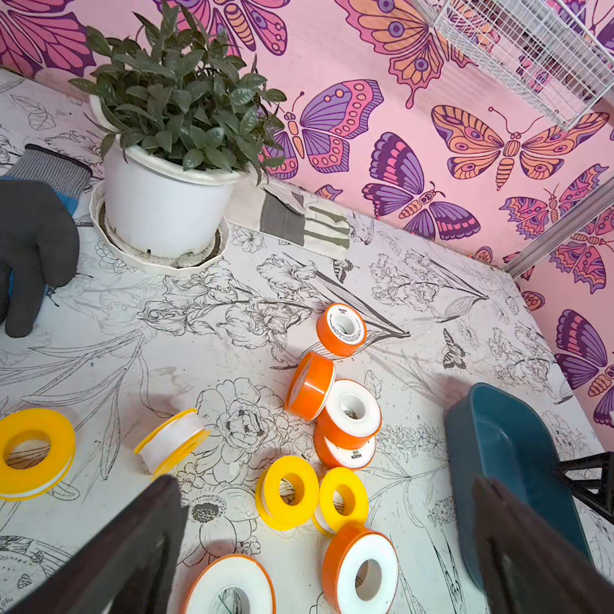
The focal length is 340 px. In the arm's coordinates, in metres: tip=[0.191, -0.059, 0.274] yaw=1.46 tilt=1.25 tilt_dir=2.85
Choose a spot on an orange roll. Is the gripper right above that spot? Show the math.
Orange roll: at (310, 385)
Going straight down, the gripper lands at: (166, 587)
Offset right in the picture: about 0.088 m
Offset up in the picture: about 0.159 m
Picture right, in the arm's axes = (cos(yaw), sin(yaw)) = (cos(1.46), sin(1.46)) = (0.111, 0.994)
Picture up, in the arm's axes = (-sin(yaw), cos(yaw)) = (-0.994, 0.111)
Move = offset right * picture right + offset up * picture up = 0.088 * (0.111, 0.994) + 0.159 * (-0.994, 0.111) = (-0.148, 0.105) m
Goal = tip + move = (0.191, -0.059) + (-0.148, 0.105) = (0.043, 0.046) m
Length of the move = sqrt((-0.148)^2 + 0.105^2) = 0.181 m
Lined up (within 0.02 m)? 0.181 >= 0.02, so no
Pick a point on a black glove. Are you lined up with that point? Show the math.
Black glove: at (0, 248)
Going straight down, the gripper lands at: (166, 587)
Offset right in the picture: about -0.221 m
Offset up in the picture: about 0.225 m
Picture right, in the arm's axes = (cos(yaw), sin(yaw)) = (cos(1.46), sin(1.46)) = (0.111, 0.994)
Picture up, in the arm's axes = (-sin(yaw), cos(yaw)) = (-0.994, 0.111)
Move = offset right * picture right + offset up * picture up = -0.221 * (0.111, 0.994) + 0.225 * (-0.994, 0.111) = (-0.248, -0.195) m
Goal = tip + move = (0.191, -0.059) + (-0.248, -0.195) = (-0.057, -0.254) m
Length of the move = sqrt((-0.248)^2 + (-0.195)^2) = 0.315 m
Lined up (within 0.02 m)? 0.315 >= 0.02, so no
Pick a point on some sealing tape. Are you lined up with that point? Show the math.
Sealing tape: at (14, 484)
Going straight down, the gripper lands at: (166, 587)
Offset right in the picture: about -0.122 m
Offset up in the picture: about 0.048 m
Picture right, in the arm's axes = (cos(yaw), sin(yaw)) = (cos(1.46), sin(1.46)) = (0.111, 0.994)
Picture up, in the arm's axes = (-sin(yaw), cos(yaw)) = (-0.994, 0.111)
Move = offset right * picture right + offset up * picture up = -0.122 * (0.111, 0.994) + 0.048 * (-0.994, 0.111) = (-0.061, -0.116) m
Goal = tip + move = (0.191, -0.059) + (-0.061, -0.116) = (0.130, -0.175) m
Length of the move = sqrt((-0.061)^2 + (-0.116)^2) = 0.131 m
Lined up (within 0.02 m)? 0.131 >= 0.02, so no
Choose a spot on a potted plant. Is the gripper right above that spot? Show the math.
Potted plant: at (188, 122)
Going straight down, the gripper lands at: (166, 587)
Offset right in the picture: about -0.099 m, ignoring height (the point only appears right of the landing spot because of the viewpoint)
Offset up in the picture: about 0.288 m
Picture right, in the arm's axes = (cos(yaw), sin(yaw)) = (cos(1.46), sin(1.46)) = (0.111, 0.994)
Picture up, in the arm's axes = (-sin(yaw), cos(yaw)) = (-0.994, 0.111)
Move = offset right * picture right + offset up * picture up = -0.099 * (0.111, 0.994) + 0.288 * (-0.994, 0.111) = (-0.297, -0.066) m
Goal = tip + move = (0.191, -0.059) + (-0.297, -0.066) = (-0.106, -0.125) m
Length of the move = sqrt((-0.297)^2 + (-0.066)^2) = 0.304 m
Lined up (within 0.02 m)? 0.304 >= 0.02, so no
